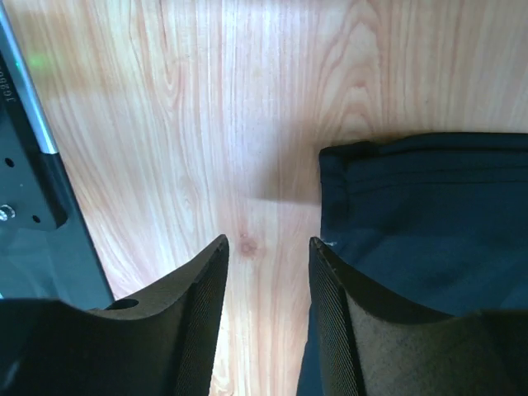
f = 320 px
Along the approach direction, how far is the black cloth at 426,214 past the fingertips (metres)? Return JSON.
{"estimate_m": 0.011}

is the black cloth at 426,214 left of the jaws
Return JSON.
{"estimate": false}

